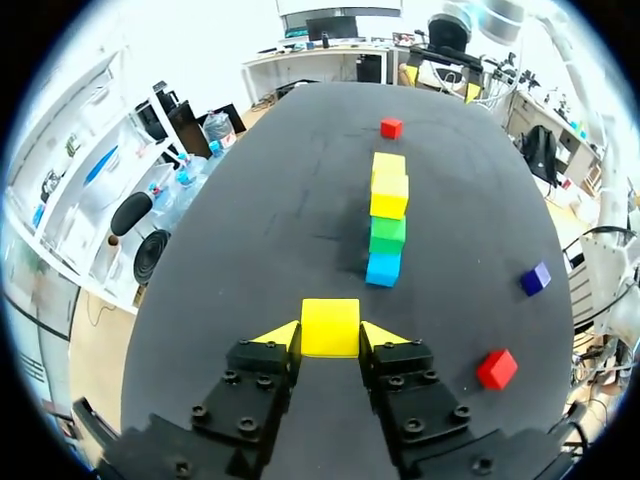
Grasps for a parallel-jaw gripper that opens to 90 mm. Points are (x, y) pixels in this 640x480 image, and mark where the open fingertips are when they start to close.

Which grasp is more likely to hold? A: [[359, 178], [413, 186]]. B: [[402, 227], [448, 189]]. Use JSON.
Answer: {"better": "A", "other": "slips"}

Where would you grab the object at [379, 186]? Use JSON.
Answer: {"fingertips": [[358, 210], [414, 215]]}

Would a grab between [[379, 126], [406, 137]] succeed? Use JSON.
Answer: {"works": true}

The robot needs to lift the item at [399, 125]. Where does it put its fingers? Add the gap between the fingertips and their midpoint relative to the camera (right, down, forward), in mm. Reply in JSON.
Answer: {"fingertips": [[375, 129], [405, 134]], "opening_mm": 60, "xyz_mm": [118, -219, 355]}

